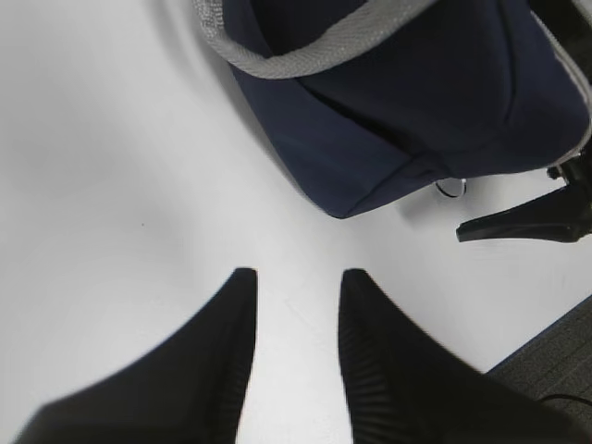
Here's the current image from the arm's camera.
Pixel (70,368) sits 30.2 cm from the camera.
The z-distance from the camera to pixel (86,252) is 31.5 cm.
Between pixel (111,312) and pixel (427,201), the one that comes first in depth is pixel (111,312).
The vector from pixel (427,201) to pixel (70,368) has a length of 28.9 cm.
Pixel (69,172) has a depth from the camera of 32.1 cm.
